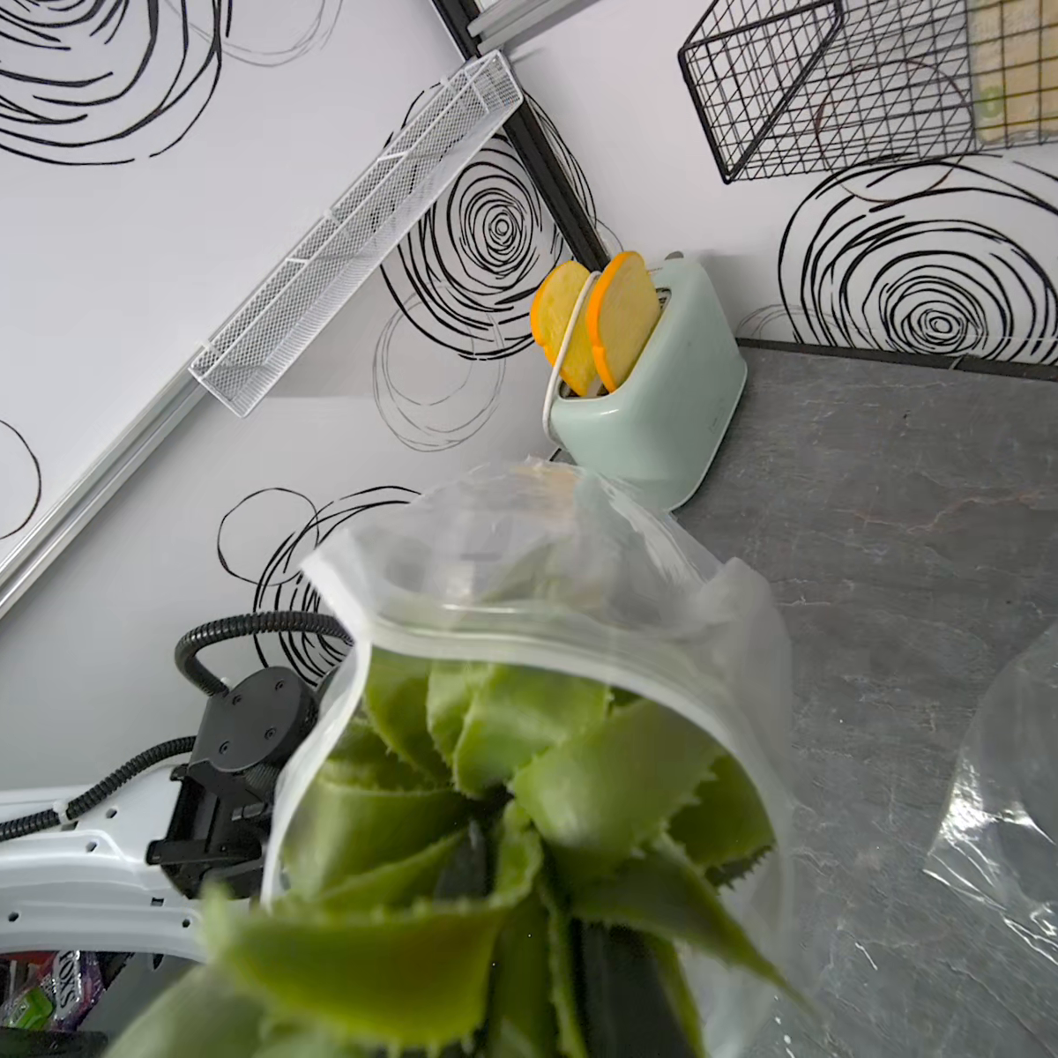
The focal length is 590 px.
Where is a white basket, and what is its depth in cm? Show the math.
Pixel: (259, 339)
Opposite edges: (212, 393), (508, 66)
Span in the image = √((508 - 212)² + (393 - 66)²) = 441 px
True span ≈ 45.6 cm
Distance = focal length × true span / span in the image = 590 × 45.6 / 441 = 61.0 cm
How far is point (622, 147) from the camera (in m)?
0.69
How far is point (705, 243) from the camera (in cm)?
71.9
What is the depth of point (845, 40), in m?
0.45
